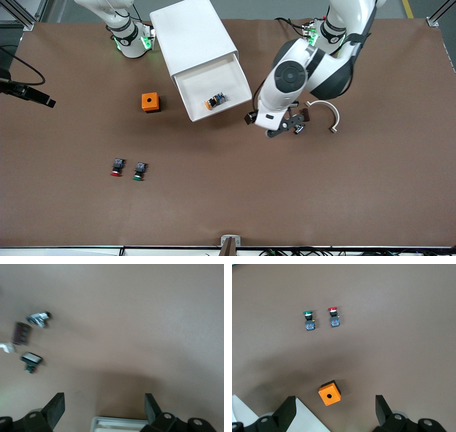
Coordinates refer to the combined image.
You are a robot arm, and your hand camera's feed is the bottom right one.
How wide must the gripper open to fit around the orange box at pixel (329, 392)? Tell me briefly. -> 8.4 centimetres
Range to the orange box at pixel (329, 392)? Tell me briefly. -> Somewhere near 59.0 centimetres.
